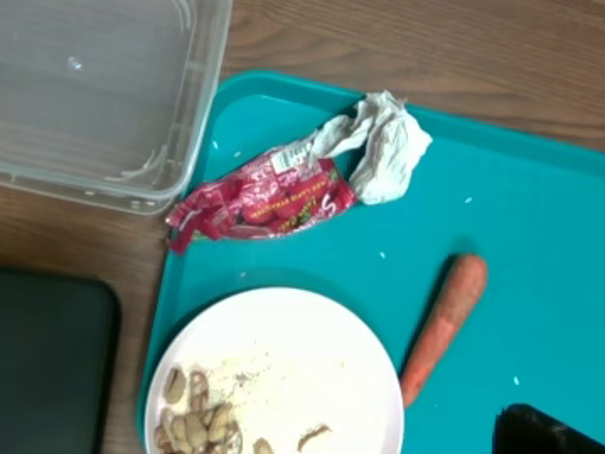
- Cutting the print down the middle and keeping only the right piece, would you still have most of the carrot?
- Yes
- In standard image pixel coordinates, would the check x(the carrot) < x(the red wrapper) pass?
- No
